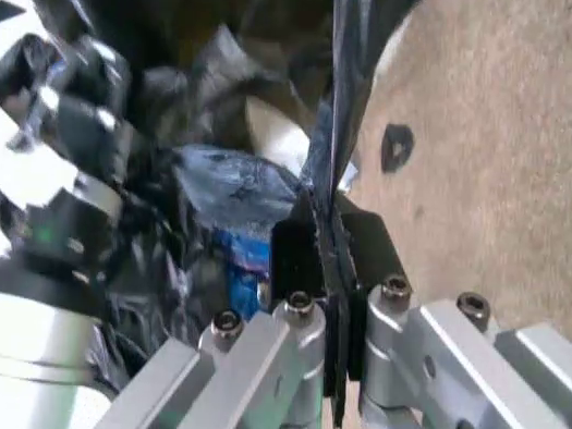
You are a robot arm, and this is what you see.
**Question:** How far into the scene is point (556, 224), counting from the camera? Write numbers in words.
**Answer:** Four hundred eleven millimetres.

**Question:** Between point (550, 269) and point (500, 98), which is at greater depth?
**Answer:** Point (500, 98).

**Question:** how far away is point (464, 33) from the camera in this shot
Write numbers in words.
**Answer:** Five hundred twenty-two millimetres.

